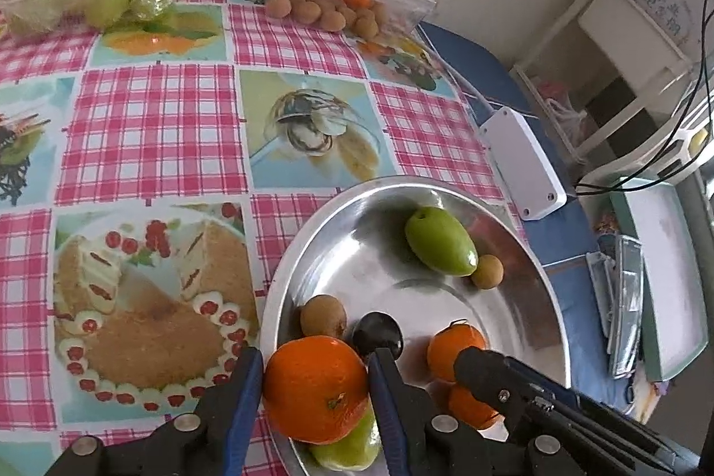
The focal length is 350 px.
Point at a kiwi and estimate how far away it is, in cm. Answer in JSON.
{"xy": [322, 316], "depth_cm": 17.1}
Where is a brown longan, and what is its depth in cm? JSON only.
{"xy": [487, 270], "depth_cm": 22.8}
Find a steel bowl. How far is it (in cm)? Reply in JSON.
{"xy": [530, 284], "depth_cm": 23.4}
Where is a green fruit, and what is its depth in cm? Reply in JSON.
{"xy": [349, 446], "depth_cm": 14.2}
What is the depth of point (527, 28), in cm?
41.4
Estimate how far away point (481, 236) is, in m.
0.24
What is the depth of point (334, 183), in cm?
23.3
